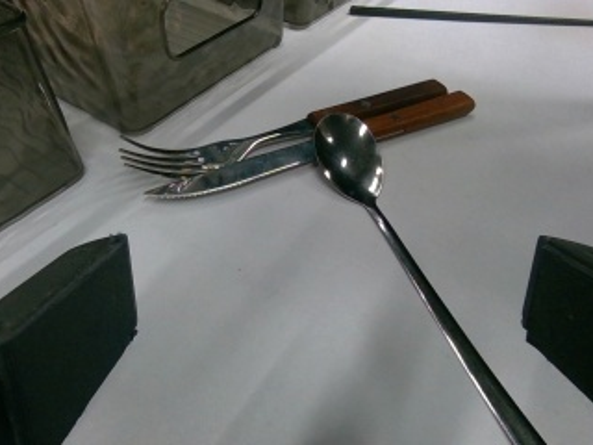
<question>For this image, determine the depth of the spoon located at (349, 162). Round it. Don't use digits.</question>
<answer>twenty centimetres</answer>
<question>Estimate depth: the point at (542, 134). Round it. Don't use digits.</question>
<answer>twenty-five centimetres</answer>
<question>Identify whichever of the point at (125, 97) and the point at (532, 119) lies farther from the camera.</question>
<answer>the point at (532, 119)</answer>
